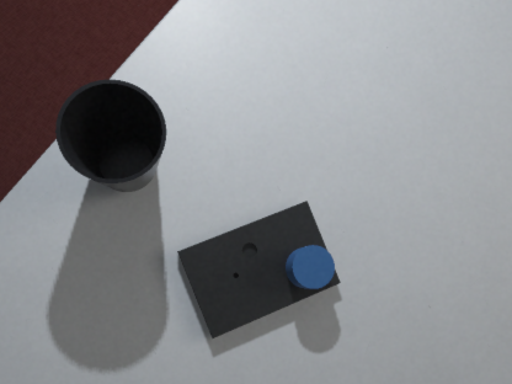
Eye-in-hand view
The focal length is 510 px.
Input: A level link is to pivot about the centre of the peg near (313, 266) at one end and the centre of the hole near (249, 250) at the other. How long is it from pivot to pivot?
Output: 5 cm
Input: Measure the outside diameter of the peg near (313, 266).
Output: 4 cm
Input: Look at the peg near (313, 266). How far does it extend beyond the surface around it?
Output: 3 cm
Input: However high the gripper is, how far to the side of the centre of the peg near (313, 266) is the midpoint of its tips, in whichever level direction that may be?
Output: 11 cm
